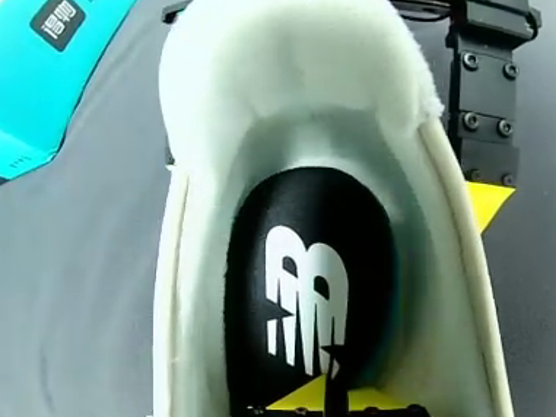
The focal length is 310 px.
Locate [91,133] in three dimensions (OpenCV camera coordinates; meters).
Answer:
(-0.164, -0.071, 0.228)

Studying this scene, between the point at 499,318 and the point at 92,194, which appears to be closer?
the point at 499,318

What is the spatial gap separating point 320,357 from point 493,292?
0.09 m

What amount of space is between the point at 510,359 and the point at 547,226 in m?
0.07

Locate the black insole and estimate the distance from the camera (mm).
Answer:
[313,282], 99 mm

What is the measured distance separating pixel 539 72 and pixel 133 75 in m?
0.31

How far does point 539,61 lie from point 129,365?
33.3 centimetres

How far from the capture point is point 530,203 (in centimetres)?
11.8

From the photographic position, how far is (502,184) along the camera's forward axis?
7.4 cm

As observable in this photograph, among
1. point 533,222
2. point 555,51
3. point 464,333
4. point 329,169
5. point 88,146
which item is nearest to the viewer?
point 464,333

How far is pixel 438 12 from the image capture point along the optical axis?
8.1 centimetres

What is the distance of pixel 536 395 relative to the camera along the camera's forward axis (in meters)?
0.09

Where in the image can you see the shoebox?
(34, 35)

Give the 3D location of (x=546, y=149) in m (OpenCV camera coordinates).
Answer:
(0.145, -0.041, 0.122)

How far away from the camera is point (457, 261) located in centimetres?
5.5

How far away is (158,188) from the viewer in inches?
7.16

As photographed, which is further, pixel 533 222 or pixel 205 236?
pixel 533 222

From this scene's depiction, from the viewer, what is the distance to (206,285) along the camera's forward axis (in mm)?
76

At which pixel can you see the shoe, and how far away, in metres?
(187,340), 0.068 metres

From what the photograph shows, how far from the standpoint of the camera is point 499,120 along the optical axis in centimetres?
7.4
